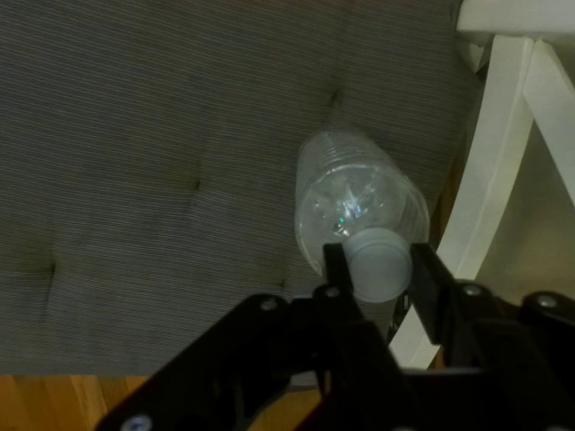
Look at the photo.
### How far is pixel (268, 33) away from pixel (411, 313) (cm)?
Roughly 25.9 centimeters

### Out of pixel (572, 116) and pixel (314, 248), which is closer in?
Pixel (314, 248)

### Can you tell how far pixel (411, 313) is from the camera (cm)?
Roughly 38.4 centimeters

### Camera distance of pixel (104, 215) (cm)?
Roughly 35.4 centimeters

